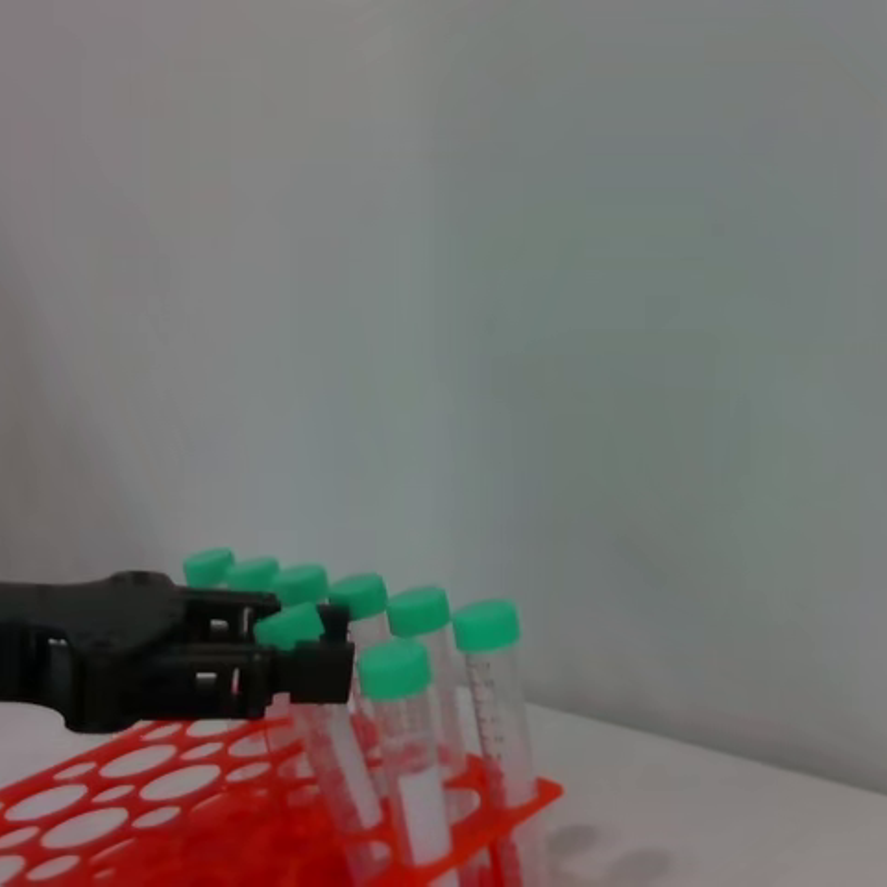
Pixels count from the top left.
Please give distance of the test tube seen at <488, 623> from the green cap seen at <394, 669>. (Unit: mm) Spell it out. Thirty-nine millimetres
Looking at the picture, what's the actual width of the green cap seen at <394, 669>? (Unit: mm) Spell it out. Twenty-one millimetres
